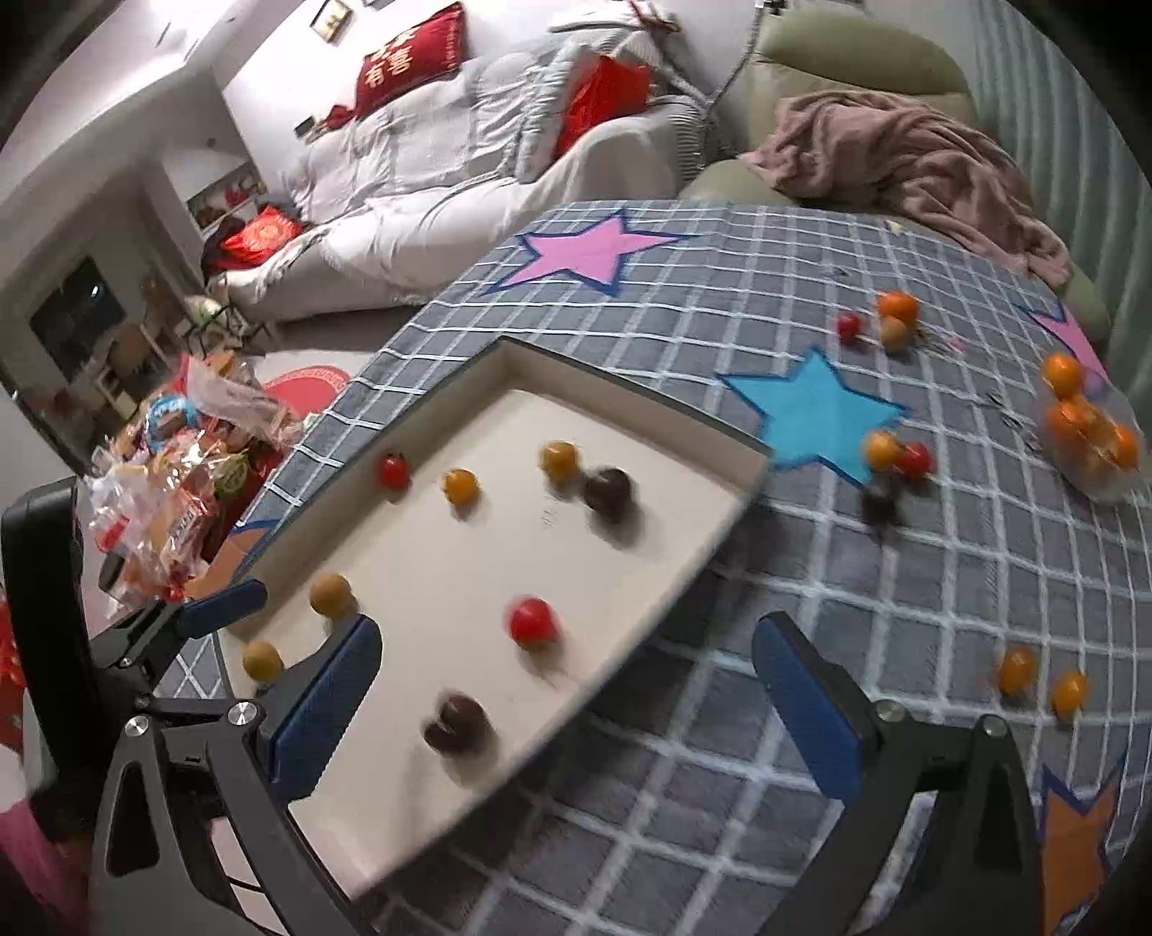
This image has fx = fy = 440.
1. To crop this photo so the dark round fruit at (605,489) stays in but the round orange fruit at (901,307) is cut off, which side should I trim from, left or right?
right
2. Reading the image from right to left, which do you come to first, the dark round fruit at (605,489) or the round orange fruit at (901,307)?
the round orange fruit
